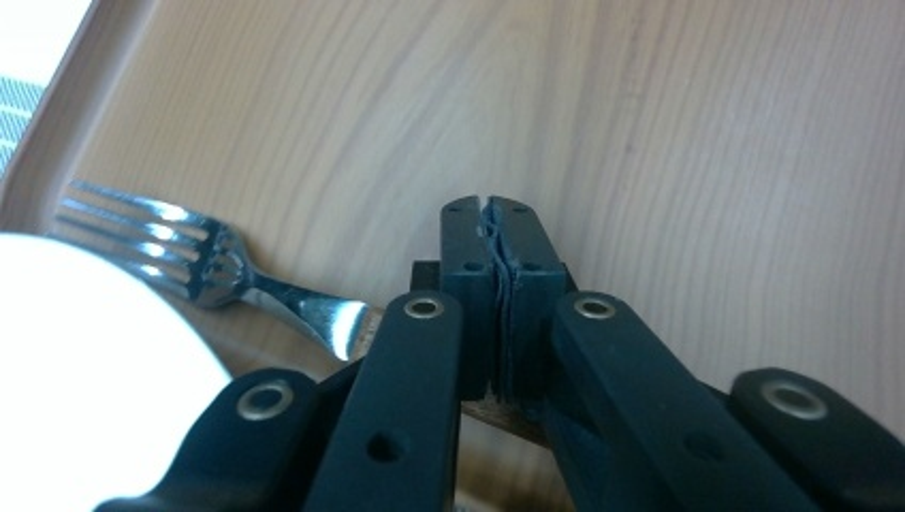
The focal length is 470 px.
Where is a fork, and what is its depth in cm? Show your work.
Position in the image: (167, 242)
Edge pixels: (200, 306), (235, 230)
Span in pixels = sqrt((235 - 200)^2 + (306 - 230)^2) = 84 px
Actual span ≈ 2.2 cm
Depth = focal length * actual span / span in pixels = 470 * 2.2 / 84 = 12.3 cm
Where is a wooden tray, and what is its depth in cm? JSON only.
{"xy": [690, 126], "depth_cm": 10.7}
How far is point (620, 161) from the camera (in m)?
0.11
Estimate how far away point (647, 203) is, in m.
0.10
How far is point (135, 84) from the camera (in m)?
0.16
